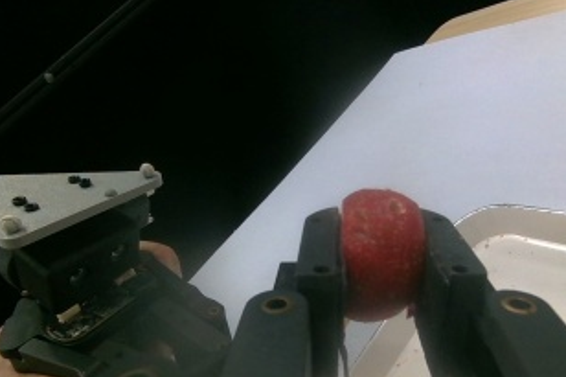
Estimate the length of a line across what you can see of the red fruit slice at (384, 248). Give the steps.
Real span ≈ 3.0 cm
Endpoints: (384, 190), (384, 319)
Apparent span = 319 - 190 = 129 px
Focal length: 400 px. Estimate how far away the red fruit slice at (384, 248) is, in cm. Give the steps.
Depth = focal length × real span / apparent span = 400 × 3.0 / 129 = 9.3 cm
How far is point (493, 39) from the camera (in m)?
0.400
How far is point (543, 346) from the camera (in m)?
0.059
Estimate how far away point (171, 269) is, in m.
0.207
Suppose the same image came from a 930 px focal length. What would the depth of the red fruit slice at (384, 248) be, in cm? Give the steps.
Depth = focal length × real span / apparent span = 930 × 3.0 / 129 = 21.6 cm
